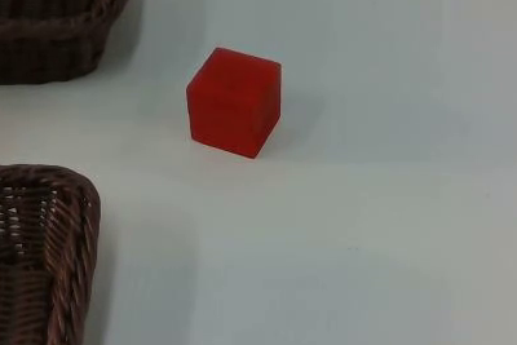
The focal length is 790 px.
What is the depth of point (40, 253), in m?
0.468
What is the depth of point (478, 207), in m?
0.504
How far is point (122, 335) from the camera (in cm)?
45.2
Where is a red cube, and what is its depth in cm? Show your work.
Position in the image: (234, 93)
Edge pixels: (220, 147), (247, 55)
Span in pixels = √((247 - 220)² + (147 - 55)²) = 96 px
Real span ≈ 6.4 cm
Depth = focal length · real span / span in pixels = 790 · 6.4 / 96 = 52.7 cm
